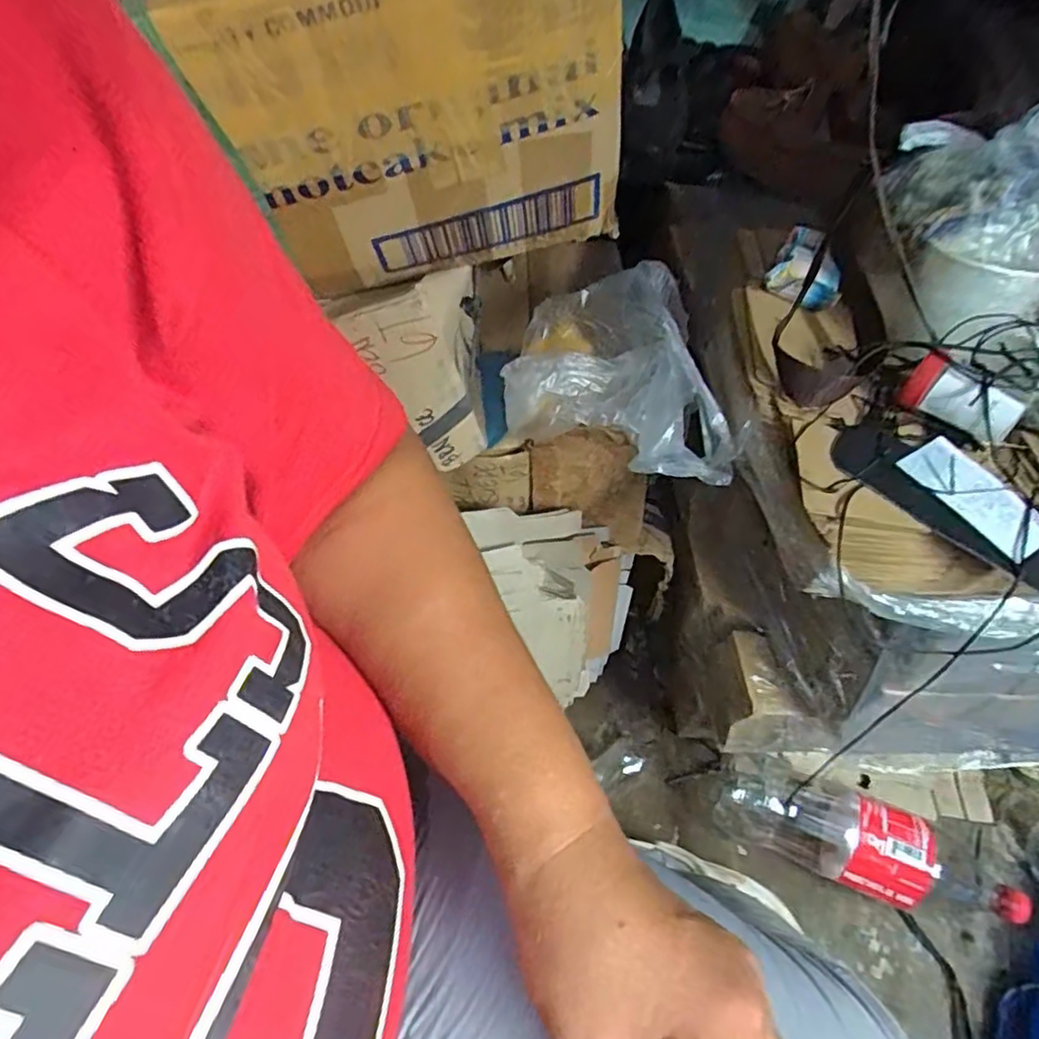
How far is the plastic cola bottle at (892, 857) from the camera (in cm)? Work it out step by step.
Edge pixels: (721, 786), (1032, 913)
True size ≈ 35.1 cm
Size in pixels = √((1032 - 721)² + (913 - 786)²) = 336 px
Focal length ≈ 650 px
Depth = focal length × true size / size in pixels = 650 × 35.1 / 336 = 67.9 cm
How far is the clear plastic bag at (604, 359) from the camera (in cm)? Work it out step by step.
Edge pixels: (505, 419), (726, 419)
True size ≈ 17.7 cm
Size in pixels = 726 - 505 = 221 px
Depth = focal length × true size / size in pixels = 650 × 17.7 / 221 = 52.1 cm
